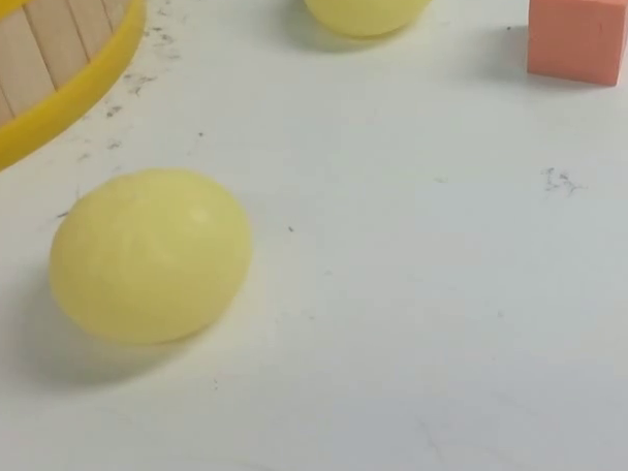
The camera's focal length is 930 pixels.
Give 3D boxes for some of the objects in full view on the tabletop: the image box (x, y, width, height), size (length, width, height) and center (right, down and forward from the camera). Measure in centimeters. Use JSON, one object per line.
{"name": "yellow round object", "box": [49, 169, 203, 175], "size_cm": [5.2, 3.7, 3.9], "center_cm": [-4.3, 0.9, 27.3]}

